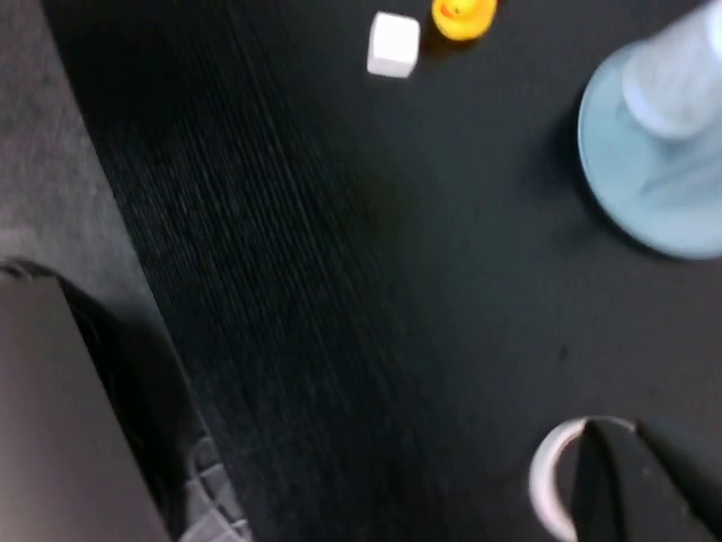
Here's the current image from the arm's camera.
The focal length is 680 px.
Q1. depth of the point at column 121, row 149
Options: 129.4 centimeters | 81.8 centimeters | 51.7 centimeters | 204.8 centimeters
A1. 51.7 centimeters

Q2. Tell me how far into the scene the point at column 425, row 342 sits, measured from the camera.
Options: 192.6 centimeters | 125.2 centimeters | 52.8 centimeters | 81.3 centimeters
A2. 52.8 centimeters

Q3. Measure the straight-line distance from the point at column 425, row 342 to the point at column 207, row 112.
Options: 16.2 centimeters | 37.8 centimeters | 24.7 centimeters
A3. 24.7 centimeters

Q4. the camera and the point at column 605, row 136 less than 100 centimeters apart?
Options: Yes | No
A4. Yes

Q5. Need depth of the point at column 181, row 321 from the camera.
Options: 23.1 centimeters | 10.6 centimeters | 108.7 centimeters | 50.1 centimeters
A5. 50.1 centimeters

